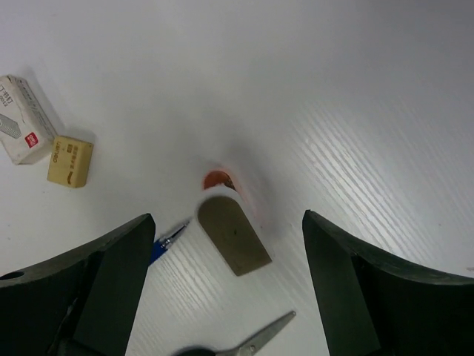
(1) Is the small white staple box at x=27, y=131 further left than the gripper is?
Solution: Yes
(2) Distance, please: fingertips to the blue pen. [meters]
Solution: 0.08
